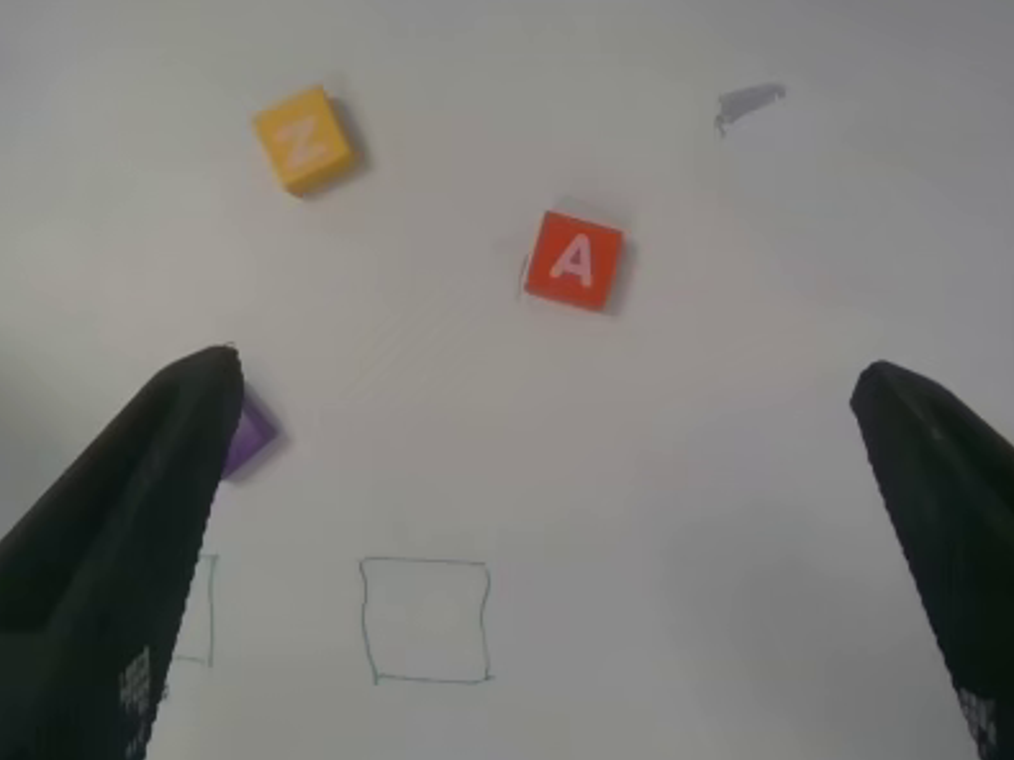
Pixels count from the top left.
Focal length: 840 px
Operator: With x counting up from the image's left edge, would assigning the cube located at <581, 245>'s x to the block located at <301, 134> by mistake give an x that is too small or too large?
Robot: too large
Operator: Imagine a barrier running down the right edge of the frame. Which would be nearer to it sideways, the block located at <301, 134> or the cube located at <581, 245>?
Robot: the cube
